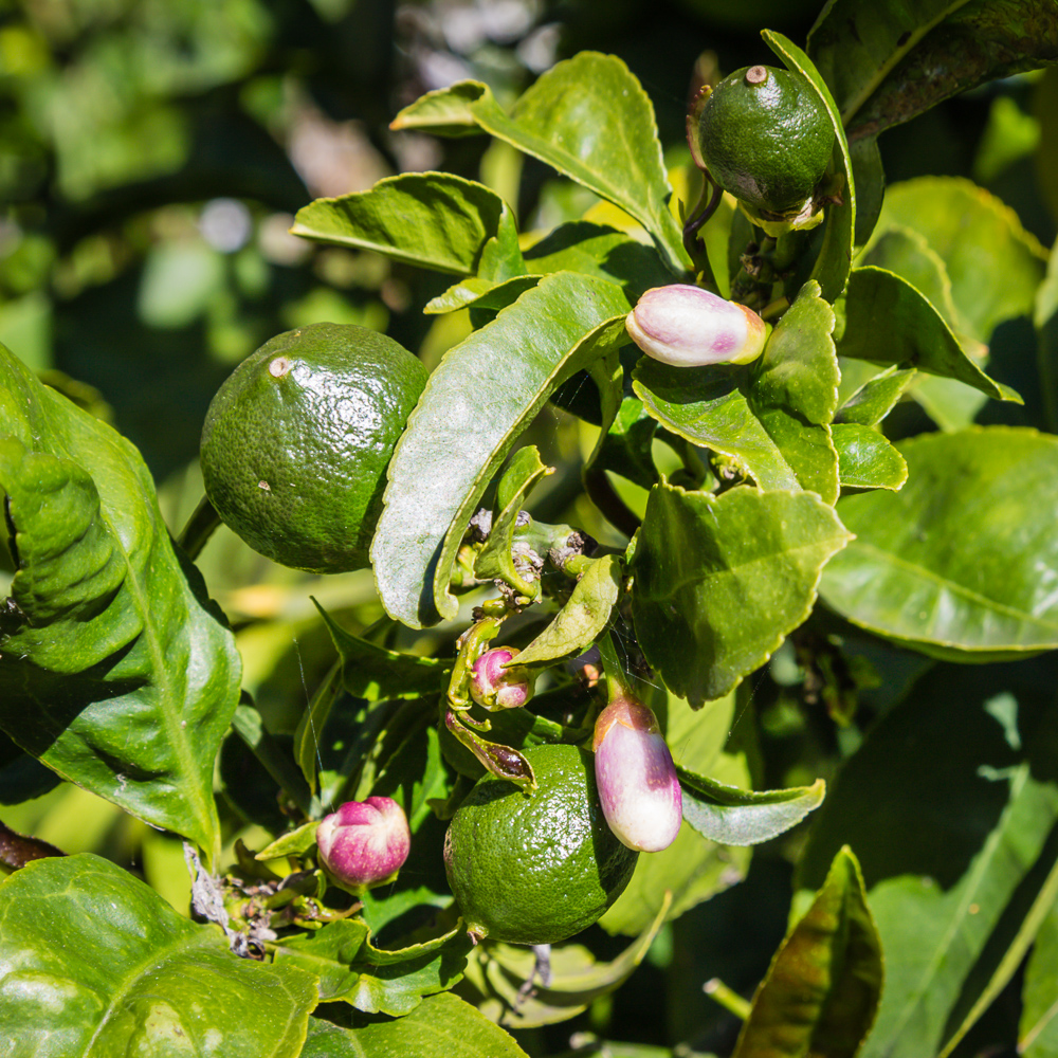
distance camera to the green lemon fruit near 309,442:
19.7 cm
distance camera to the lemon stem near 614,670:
19.9 cm
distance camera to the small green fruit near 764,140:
18.6 cm
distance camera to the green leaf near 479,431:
18.3 cm
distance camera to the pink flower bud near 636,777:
18.8 cm
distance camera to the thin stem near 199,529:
23.2 cm
